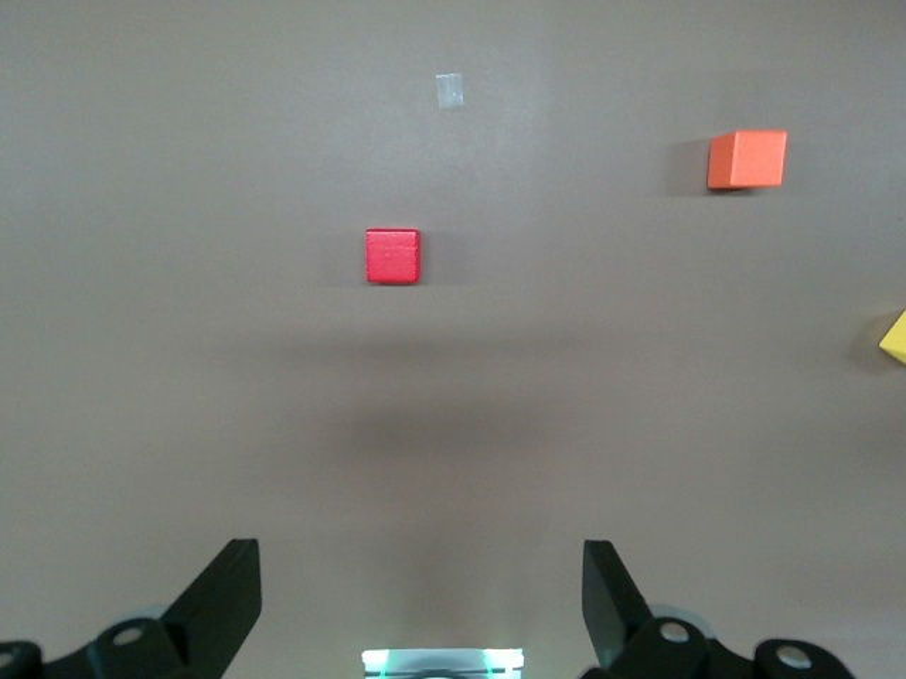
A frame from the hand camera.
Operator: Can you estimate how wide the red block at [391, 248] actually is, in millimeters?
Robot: 50 millimeters, roughly.
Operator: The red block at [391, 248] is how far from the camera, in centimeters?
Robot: The depth is 51.2 centimeters.
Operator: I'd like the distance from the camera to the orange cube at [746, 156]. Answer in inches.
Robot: Around 19.7 inches.
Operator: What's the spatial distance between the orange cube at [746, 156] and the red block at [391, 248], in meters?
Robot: roughly 0.339 meters
